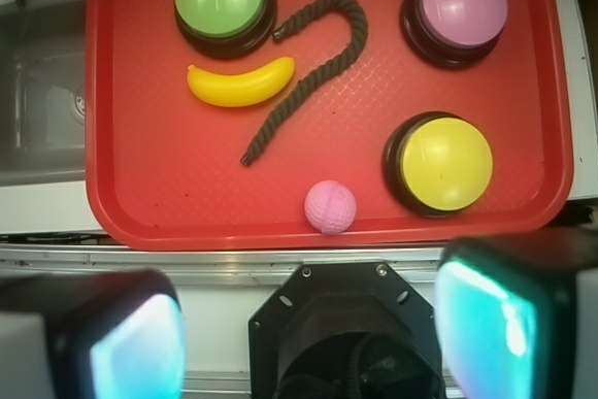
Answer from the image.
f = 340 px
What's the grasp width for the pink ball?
4.0 cm
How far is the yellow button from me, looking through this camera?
25.3 cm
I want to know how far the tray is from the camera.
28.7 cm
